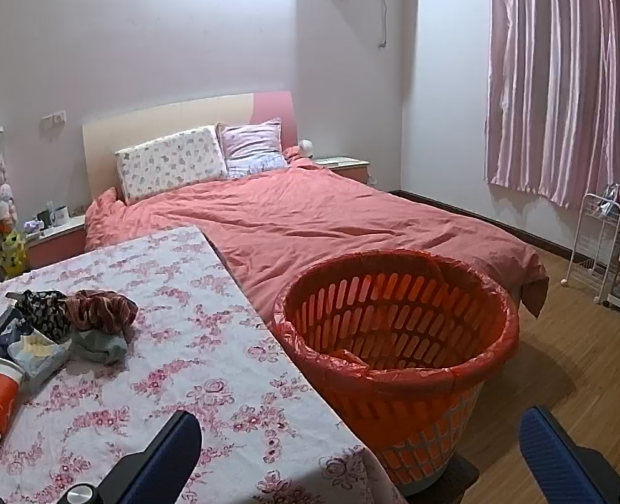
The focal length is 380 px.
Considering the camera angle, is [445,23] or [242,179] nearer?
[242,179]

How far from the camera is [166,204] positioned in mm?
1903

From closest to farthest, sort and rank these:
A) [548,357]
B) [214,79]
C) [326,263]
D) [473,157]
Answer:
[326,263]
[548,357]
[214,79]
[473,157]

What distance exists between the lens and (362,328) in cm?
54.4

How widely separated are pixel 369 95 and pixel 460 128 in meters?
0.79

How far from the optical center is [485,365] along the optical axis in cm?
29.6

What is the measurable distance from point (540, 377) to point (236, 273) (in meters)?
1.11

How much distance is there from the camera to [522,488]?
767 mm

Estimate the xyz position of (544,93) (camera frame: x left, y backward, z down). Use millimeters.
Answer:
(-1444, -1988, -1086)

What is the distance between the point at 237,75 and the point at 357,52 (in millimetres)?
1018

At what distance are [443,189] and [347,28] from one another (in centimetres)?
156.0

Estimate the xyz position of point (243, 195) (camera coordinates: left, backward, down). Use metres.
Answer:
(0.349, -1.973, -0.298)

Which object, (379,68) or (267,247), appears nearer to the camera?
(267,247)

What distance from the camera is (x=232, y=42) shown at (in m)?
2.34

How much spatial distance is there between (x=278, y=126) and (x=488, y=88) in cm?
147.0

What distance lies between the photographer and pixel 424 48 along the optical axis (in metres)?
2.81

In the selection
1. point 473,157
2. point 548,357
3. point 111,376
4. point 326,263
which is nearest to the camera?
point 111,376

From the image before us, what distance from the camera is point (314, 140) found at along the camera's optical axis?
2.88 meters

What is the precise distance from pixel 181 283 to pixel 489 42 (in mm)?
2670

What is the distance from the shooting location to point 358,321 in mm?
540

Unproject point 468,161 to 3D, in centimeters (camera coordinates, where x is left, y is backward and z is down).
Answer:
(-118.7, -272.3, -72.4)

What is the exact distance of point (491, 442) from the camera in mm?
936
